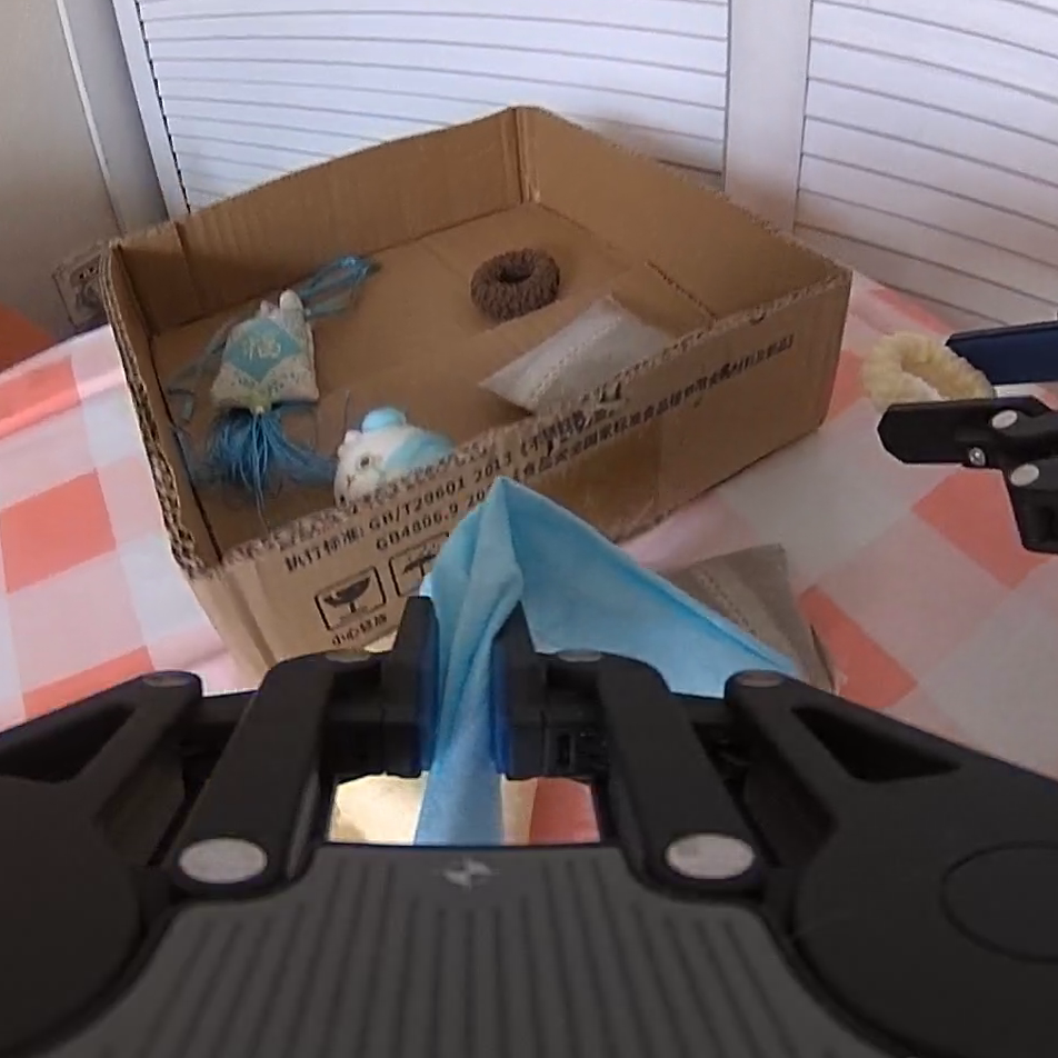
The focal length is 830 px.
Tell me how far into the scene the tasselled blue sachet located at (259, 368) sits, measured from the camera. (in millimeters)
The depth is 352 millimeters.
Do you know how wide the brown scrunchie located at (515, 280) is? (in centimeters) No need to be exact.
It's about 5 centimeters across.
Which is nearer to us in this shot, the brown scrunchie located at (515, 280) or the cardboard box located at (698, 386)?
The cardboard box, I think.
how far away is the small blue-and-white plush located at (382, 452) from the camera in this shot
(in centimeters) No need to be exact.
Close to 27 centimeters.
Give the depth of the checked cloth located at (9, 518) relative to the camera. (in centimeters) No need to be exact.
About 35 centimeters.
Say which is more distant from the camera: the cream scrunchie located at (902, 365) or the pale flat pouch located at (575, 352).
It's the pale flat pouch.
